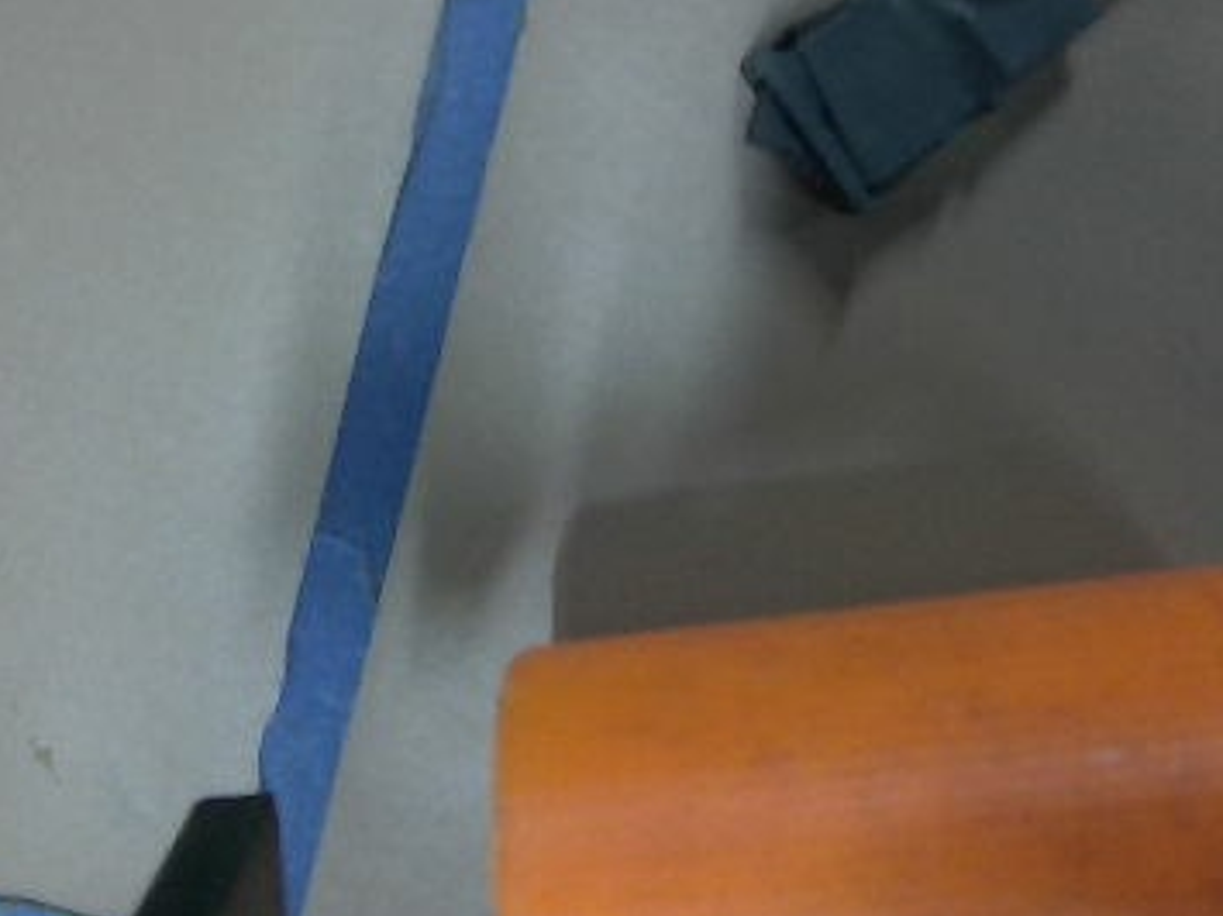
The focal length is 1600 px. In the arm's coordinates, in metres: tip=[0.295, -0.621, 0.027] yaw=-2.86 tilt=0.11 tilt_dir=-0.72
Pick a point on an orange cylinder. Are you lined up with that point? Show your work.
Orange cylinder: pixel (900, 845)
Going straight down, the gripper lands at: (757, 823)
Gap right in the image: about 0.013 m
Gap up in the image: about 0.002 m
Image right, in the arm's axes = (cos(yaw), sin(yaw)) = (cos(-2.86), sin(-2.86)) = (-0.961, -0.278)
Image up, in the arm's axes = (-sin(yaw), cos(yaw)) = (0.278, -0.961)
Move = gap right * image right + gap up * image up = 0.013 * (-0.961, -0.278) + 0.002 * (0.278, -0.961) = (-0.012, -0.006) m
Goal = tip + move = (0.295, -0.621) + (-0.012, -0.006) = (0.283, -0.627) m
Distance to move = sqrt((-0.012)^2 + (-0.006)^2) = 0.013 m
Lined up (within 0.02 m)? 0.013 < 0.02, so yes
